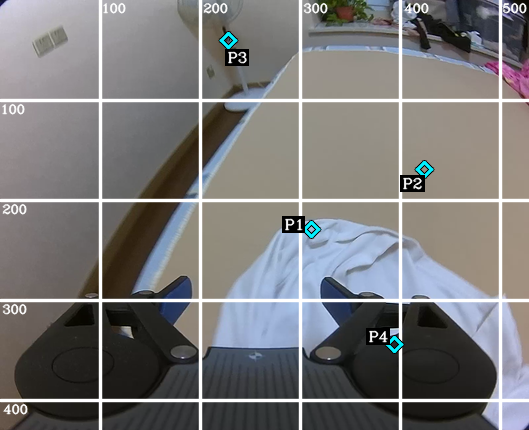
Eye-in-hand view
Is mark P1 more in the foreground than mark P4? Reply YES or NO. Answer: NO
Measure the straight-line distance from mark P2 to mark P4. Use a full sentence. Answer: The direct distance between mark P2 and mark P4 works out to 41.5 centimeters.
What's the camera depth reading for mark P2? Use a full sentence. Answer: By my estimate, mark P2 is 36.7 centimeters from the camera.
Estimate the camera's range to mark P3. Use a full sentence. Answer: In camera coordinates, mark P3 has a depth of 154.3 centimeters.
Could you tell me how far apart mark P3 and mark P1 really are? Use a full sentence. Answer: Mark P3 and mark P1 are 197.1 centimeters apart.
